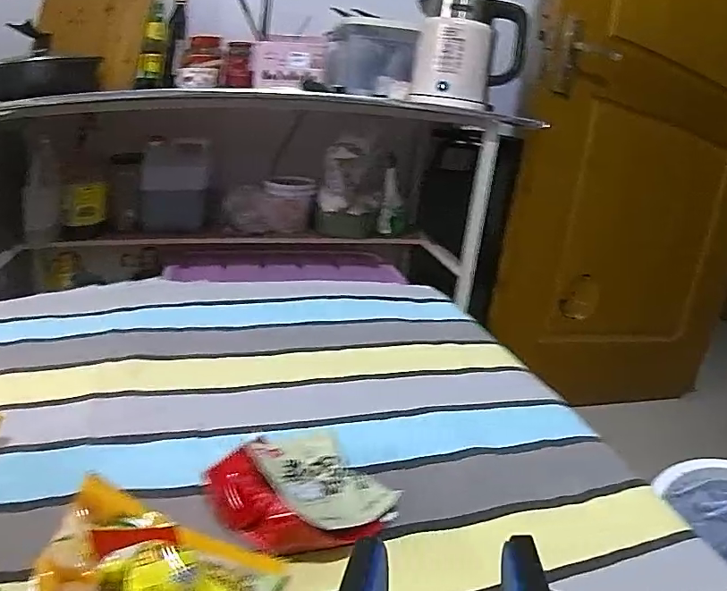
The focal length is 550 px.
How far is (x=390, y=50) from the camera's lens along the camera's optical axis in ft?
3.759

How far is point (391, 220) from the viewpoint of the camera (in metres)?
1.356

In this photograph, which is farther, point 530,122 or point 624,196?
point 624,196

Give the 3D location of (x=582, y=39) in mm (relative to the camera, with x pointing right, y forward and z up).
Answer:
(447, 1057, 590)

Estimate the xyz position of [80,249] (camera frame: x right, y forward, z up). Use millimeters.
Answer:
(-691, 1220, 141)

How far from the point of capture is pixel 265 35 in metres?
1.063

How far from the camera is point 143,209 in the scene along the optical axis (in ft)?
3.946

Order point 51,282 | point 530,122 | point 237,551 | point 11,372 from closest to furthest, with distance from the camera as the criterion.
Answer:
point 237,551 → point 11,372 → point 530,122 → point 51,282

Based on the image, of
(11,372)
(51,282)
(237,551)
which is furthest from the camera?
(51,282)

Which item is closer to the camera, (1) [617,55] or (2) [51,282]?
(1) [617,55]

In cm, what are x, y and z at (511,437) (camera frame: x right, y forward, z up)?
(9.7, 34.4, -9.3)

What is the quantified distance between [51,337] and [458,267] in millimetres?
888

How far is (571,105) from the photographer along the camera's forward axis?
1.113 metres

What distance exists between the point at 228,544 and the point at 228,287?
347mm

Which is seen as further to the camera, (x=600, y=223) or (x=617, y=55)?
(x=600, y=223)

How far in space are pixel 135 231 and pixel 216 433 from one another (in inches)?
40.95

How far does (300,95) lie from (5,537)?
83.9cm

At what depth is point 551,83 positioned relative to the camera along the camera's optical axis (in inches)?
42.95

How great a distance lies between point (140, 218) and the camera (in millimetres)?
1222

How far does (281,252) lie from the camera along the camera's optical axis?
1324mm

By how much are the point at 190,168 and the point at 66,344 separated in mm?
867

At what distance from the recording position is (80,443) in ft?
0.974

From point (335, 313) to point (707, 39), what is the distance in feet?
4.224
